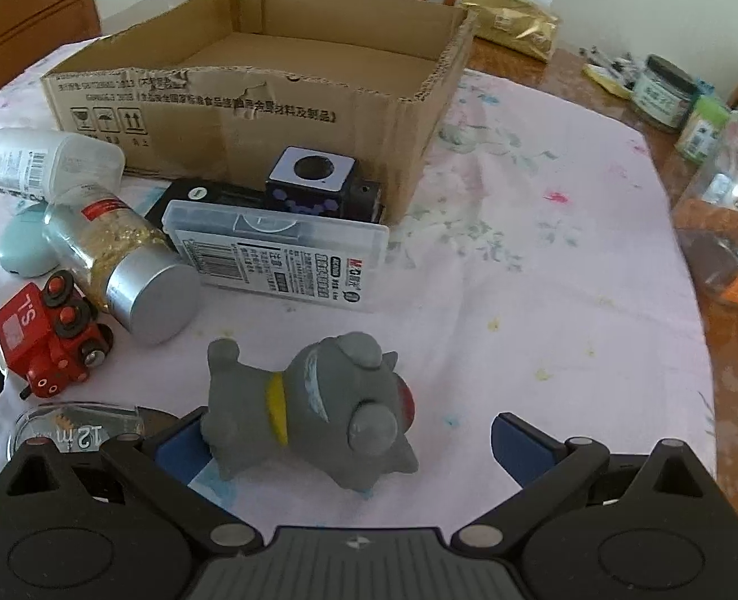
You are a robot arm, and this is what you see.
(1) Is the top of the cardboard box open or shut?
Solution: It is open
(2) Looking at this photo, what's the depth of the red toy train located at [51, 340]? Tell me briefly.
Solution: Close to 138 millimetres.
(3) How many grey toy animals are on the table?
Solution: Just one
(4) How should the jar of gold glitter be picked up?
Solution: Grip it gently around its body and keep the lid on so nothing spills.
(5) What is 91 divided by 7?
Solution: 13
(6) I'm trying to tell which is farther from the camera, the grey toy dog located at [310, 409] or the dark cube located at [315, 177]. Answer in a sentence.
Solution: The dark cube is farther.
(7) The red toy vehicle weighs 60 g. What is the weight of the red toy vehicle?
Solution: 60 g
